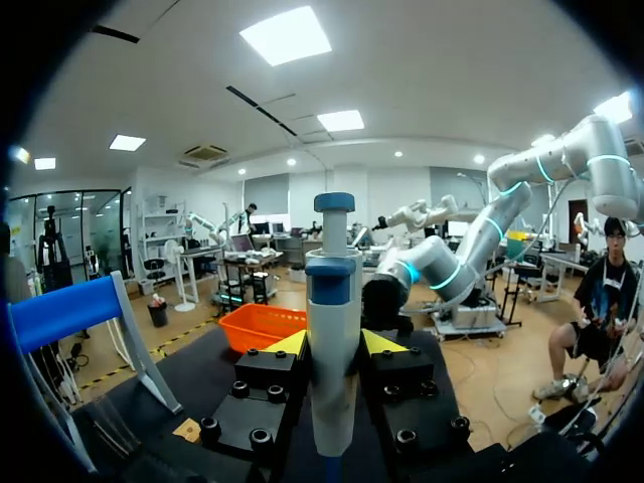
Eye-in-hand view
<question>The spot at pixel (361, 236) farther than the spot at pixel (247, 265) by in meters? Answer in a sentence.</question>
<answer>How much farther the spot at pixel (361, 236) is than the spot at pixel (247, 265) from the camera: 0.56 m.</answer>
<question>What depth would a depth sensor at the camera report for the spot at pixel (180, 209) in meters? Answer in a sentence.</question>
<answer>The spot at pixel (180, 209) is at a depth of 4.01 m.</answer>
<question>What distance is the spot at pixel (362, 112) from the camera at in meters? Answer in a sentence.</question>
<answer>The spot at pixel (362, 112) appears at a camera distance of 2.46 m.</answer>
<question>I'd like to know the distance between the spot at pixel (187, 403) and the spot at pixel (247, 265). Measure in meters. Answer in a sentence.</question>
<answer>The estimated distance from the spot at pixel (247, 265) to the spot at pixel (187, 403) is 1.64 m.</answer>
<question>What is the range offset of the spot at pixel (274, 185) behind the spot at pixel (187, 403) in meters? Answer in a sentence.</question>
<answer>Relative to the camera, the spot at pixel (274, 185) is deeper than the spot at pixel (187, 403) by 5.39 m.</answer>
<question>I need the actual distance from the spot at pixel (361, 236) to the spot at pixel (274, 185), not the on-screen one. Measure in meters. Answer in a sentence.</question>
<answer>distance from the spot at pixel (361, 236) to the spot at pixel (274, 185) is roughly 4.18 m</answer>
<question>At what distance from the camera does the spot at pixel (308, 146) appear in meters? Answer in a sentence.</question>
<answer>The camera sees the spot at pixel (308, 146) at a depth of 3.60 m.</answer>
